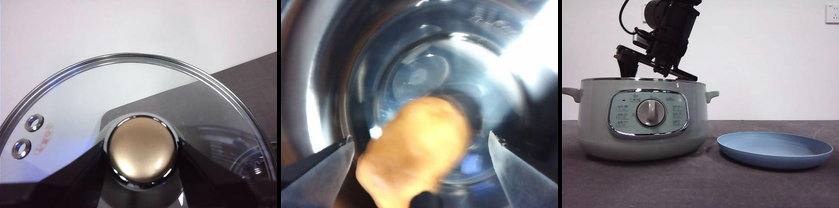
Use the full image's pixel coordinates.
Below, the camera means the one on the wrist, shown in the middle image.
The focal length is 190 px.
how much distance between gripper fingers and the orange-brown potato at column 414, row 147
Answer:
about 15 mm
